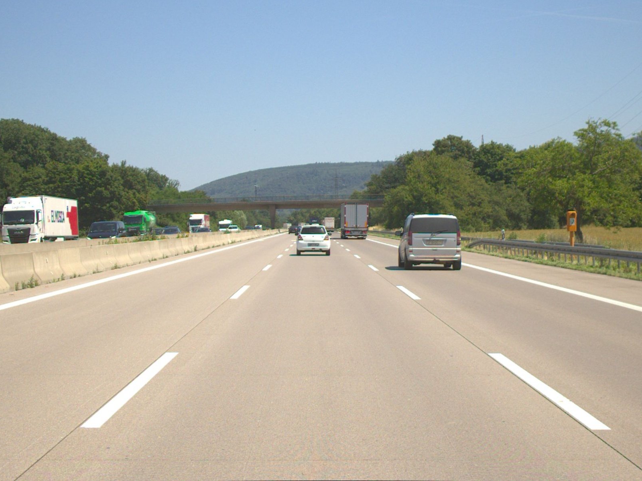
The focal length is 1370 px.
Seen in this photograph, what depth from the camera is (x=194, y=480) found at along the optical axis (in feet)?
26.6

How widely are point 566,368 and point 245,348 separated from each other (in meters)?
4.19

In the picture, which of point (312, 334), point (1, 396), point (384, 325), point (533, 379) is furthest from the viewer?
point (384, 325)

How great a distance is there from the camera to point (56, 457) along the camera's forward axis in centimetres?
887

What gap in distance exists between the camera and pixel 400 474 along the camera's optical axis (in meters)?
8.33

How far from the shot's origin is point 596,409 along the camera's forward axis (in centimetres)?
1120

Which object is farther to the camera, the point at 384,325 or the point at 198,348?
the point at 384,325

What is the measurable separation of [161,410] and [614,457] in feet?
12.6

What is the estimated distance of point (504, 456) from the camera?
9022 mm

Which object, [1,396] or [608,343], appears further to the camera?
[608,343]

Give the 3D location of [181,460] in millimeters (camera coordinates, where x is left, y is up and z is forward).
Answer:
(888, -1397, 8798)

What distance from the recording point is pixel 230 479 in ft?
26.8

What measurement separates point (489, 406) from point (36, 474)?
4.40 meters

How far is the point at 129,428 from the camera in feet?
33.3

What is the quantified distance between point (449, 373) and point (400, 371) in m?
0.53

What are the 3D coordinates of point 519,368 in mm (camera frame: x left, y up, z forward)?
(-2085, -1339, 14471)

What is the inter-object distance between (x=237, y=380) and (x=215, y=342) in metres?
4.09

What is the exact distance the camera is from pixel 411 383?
13.0 meters

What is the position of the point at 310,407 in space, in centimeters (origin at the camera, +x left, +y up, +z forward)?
(8, -137, 1134)

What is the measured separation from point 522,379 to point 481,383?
1.42 ft

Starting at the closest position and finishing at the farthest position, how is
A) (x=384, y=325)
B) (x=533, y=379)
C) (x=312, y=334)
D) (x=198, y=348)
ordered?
(x=533, y=379)
(x=198, y=348)
(x=312, y=334)
(x=384, y=325)

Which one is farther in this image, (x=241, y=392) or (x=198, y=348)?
(x=198, y=348)

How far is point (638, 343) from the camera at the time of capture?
17581 millimetres
